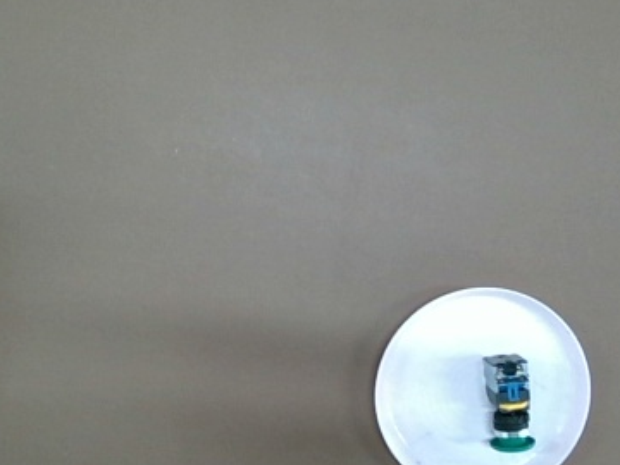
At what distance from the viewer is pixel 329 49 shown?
578 millimetres

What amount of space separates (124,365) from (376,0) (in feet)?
1.250

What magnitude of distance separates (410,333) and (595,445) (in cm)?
19.7

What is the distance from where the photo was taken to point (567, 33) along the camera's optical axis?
575mm

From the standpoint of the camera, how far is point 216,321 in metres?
0.580

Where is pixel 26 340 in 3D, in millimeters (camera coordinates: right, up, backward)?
(-250, -95, -583)

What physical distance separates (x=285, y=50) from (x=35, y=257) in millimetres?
280

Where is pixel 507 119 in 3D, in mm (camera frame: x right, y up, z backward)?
(168, 95, -576)

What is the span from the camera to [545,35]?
22.65 inches

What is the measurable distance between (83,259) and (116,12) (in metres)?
0.211

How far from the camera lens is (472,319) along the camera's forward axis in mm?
573

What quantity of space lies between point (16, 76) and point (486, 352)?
1.539 ft

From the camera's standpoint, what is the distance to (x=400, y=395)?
0.571 m

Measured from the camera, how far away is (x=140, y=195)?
0.581 meters

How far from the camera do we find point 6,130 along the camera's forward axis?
0.582 meters

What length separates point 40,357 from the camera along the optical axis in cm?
58.3

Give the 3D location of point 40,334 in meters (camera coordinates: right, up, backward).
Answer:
(-0.237, -0.091, -0.583)

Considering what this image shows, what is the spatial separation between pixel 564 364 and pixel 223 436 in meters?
0.306
